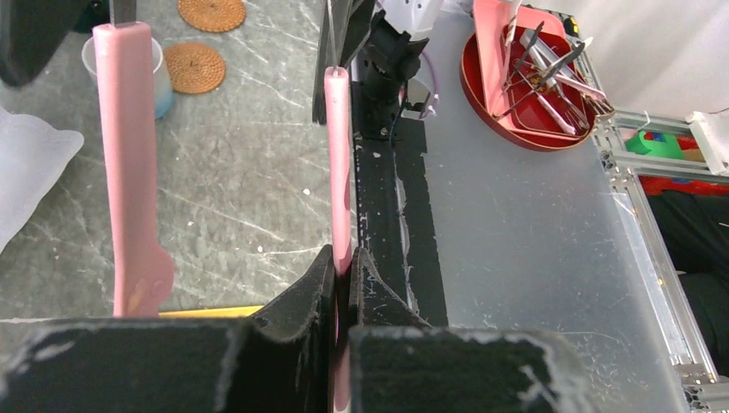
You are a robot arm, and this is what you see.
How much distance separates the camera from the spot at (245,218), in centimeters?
Approximately 50 cm.
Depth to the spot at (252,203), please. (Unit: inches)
I'd estimate 20 in.
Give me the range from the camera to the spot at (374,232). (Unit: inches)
21 in from the camera.
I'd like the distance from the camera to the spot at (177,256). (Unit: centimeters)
46 cm.
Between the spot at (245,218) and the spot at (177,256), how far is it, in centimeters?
9 cm or so.
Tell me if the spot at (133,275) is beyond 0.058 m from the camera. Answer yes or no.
Yes.
